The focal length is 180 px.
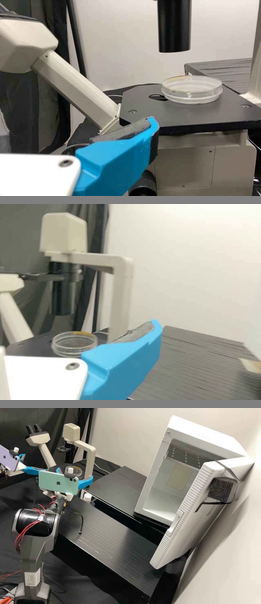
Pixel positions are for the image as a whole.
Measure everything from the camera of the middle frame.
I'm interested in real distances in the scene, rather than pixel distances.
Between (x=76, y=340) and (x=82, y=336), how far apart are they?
18 mm

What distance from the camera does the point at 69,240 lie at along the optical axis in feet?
1.012

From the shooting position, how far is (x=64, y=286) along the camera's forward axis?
1.137 feet

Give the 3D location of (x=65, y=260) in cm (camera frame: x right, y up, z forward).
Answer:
(-11.3, 7.2, 32.4)

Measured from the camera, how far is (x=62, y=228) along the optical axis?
30.4 cm

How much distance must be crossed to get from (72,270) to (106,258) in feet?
0.267

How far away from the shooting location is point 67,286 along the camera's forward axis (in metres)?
0.349

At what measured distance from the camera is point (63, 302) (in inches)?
14.05

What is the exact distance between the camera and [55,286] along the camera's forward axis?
0.345m

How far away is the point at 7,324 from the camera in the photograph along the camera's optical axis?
443 millimetres

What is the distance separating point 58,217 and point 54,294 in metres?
0.137

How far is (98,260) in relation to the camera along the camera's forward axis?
307 millimetres

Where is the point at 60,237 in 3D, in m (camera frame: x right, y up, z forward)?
(-0.116, 0.107, 0.309)

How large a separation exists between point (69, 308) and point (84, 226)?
0.159m
